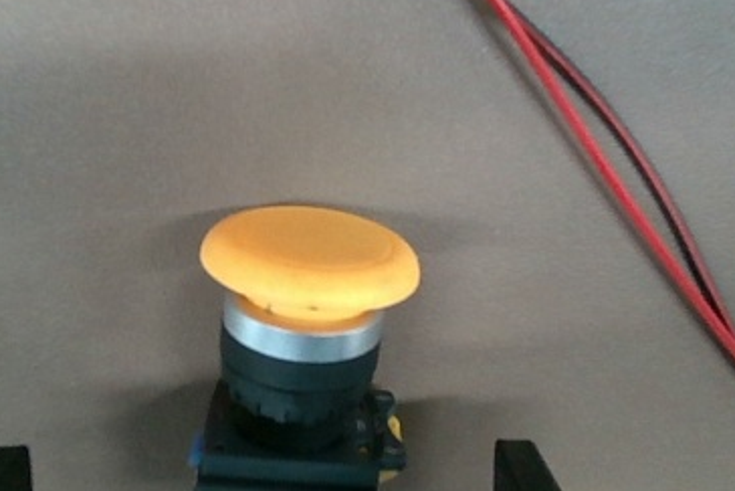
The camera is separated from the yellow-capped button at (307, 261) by 5.3 inches.
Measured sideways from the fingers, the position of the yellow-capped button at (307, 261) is 0.3 inches to the right.
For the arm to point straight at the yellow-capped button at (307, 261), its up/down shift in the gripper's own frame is 1.9 inches up.
